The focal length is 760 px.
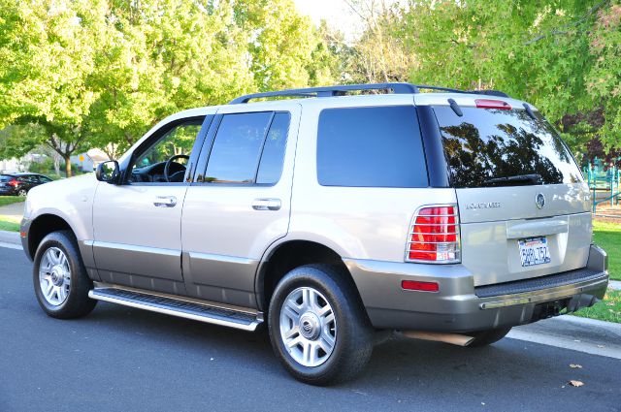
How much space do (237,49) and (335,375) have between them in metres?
30.4

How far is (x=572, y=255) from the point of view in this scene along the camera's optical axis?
537 cm

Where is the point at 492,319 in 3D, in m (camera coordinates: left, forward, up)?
(-1.12, 4.71, -0.70)

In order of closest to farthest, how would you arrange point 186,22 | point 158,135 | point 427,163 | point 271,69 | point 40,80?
point 427,163 < point 158,135 < point 40,80 < point 186,22 < point 271,69

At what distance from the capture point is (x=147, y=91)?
26406mm

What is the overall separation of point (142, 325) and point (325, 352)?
2.52 meters

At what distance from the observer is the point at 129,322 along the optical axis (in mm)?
7184

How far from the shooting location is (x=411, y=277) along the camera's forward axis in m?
4.66

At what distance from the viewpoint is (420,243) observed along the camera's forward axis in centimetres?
467

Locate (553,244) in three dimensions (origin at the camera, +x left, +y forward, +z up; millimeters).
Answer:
(-1659, 5215, -265)

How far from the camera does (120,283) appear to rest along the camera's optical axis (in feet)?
22.0

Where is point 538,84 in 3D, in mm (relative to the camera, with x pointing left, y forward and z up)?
(-3743, 12570, 1995)

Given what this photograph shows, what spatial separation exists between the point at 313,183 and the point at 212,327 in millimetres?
2380

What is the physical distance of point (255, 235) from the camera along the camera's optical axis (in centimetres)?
554

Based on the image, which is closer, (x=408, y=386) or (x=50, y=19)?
(x=408, y=386)

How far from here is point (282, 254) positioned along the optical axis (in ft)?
18.4

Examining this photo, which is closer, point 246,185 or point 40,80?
point 246,185

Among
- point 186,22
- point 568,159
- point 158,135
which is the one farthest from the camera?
point 186,22

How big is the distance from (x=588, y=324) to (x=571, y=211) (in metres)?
1.63

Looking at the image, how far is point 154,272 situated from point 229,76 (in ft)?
79.1

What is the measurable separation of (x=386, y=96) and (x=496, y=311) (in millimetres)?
1577

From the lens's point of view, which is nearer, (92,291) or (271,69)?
(92,291)

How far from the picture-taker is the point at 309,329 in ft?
17.1
